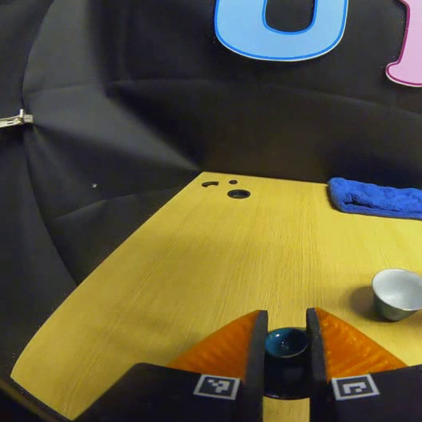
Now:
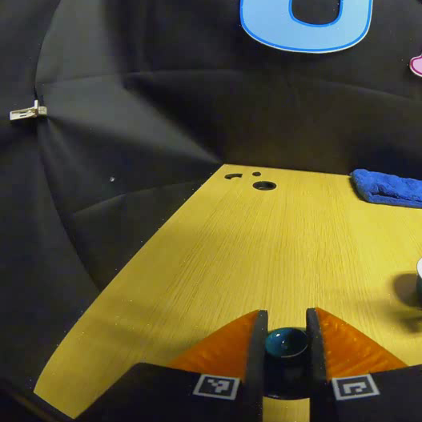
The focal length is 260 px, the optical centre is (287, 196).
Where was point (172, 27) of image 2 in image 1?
[151, 37]
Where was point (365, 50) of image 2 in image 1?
[340, 57]
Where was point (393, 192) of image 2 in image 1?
[367, 201]
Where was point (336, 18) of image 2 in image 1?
[310, 25]
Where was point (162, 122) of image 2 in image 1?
[142, 130]
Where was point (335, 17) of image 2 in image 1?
[309, 23]
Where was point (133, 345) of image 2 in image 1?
[98, 343]
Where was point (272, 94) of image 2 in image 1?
[247, 102]
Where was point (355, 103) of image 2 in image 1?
[330, 111]
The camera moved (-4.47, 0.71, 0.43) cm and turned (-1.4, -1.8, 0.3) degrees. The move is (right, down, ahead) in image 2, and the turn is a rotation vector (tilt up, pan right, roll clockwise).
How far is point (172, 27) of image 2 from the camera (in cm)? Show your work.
In image 1: (151, 37)
Lens distortion: too large to triangulate
Depth by eye ~ 44.2 cm
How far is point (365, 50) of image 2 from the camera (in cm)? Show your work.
In image 1: (340, 57)
Lens distortion: too large to triangulate
Depth by eye ~ 48.3 cm
